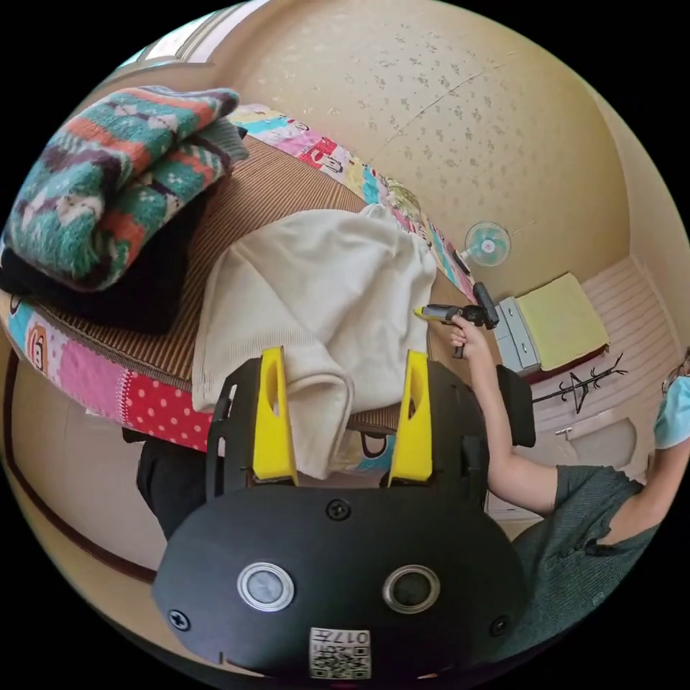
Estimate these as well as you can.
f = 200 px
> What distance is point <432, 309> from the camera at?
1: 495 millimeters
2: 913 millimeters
1
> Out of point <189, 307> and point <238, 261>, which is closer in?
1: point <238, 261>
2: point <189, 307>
2
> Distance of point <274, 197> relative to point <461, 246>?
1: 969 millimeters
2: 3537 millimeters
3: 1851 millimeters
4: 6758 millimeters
3
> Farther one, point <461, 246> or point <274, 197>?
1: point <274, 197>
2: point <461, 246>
2
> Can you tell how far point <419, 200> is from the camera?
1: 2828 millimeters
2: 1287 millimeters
2
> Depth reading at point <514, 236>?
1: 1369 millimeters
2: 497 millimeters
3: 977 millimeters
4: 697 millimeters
1
